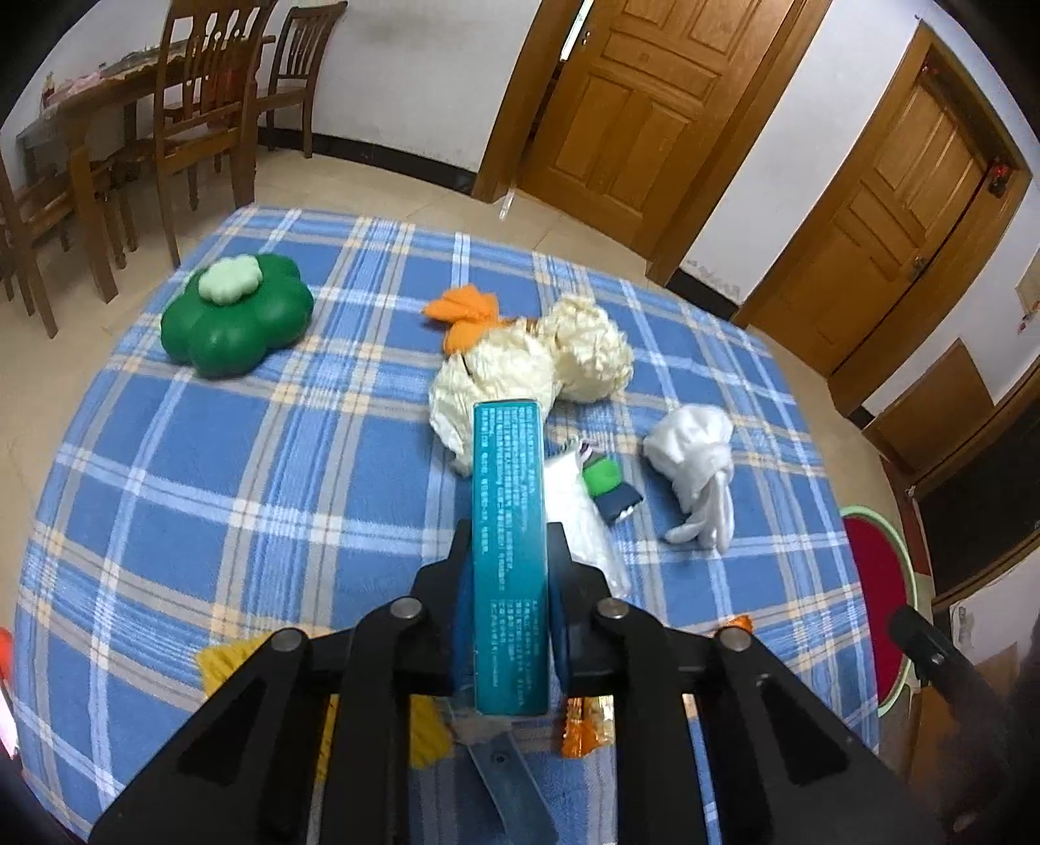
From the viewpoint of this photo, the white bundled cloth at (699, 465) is 18.5 centimeters away.
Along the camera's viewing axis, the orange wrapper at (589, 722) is 12.2 centimeters out.
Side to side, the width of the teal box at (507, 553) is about 2.0 centimeters.
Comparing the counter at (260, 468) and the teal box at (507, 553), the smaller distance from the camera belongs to the teal box.
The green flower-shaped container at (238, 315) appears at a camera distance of 16.4 centimeters.
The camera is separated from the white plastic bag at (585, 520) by 15.9 centimeters.
